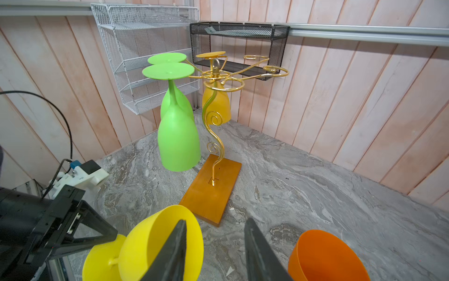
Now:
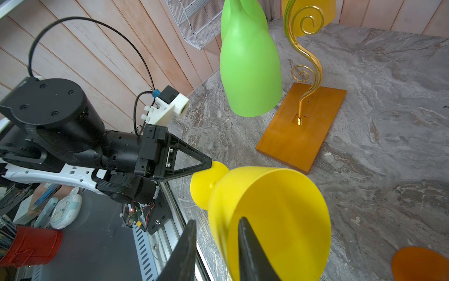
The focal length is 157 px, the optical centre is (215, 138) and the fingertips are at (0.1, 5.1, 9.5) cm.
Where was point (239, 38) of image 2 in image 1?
[174, 119]
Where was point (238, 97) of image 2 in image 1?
[170, 156]
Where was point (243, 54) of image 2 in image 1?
[176, 128]
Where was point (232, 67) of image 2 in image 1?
[168, 135]
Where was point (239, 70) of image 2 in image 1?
[173, 138]
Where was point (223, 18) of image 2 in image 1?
[164, 103]
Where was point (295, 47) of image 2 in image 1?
[208, 130]
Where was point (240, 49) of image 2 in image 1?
[174, 125]
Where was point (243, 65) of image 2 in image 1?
[175, 135]
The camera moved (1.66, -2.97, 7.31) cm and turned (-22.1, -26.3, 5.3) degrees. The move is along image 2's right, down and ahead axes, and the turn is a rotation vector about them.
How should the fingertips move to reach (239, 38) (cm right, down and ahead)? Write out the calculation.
Match in image 1: (174, 119)
Lens distortion: small, but non-square pixels can throw off triangulation
Depth by eye: about 17.2 cm
Right of the camera: about 2.6 cm
Down from the camera: about -10.2 cm
From the fingertips = (right, down, depth) - fingertips = (2.6, -10.2, 17.2) - (0.1, 5.1, 9.5) = (2.5, -15.3, 7.7) cm
Would closing now pinch that exact spot? no
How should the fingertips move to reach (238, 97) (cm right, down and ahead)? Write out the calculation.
Match in image 1: (170, 156)
Lens distortion: small
Without the rotation = (170, 156) rotated by (22.1, 26.3, -5.3) degrees = (243, 94)
Parallax in x = 243 - 238 = 5 px, too small to triangulate
Depth by eye: about 21.6 cm
Right of the camera: about 3.1 cm
Down from the camera: about -5.2 cm
From the fingertips = (right, down, depth) - fingertips = (3.1, -5.2, 21.6) - (0.1, 5.1, 9.5) = (3.0, -10.3, 12.1) cm
Would closing now pinch that exact spot? no
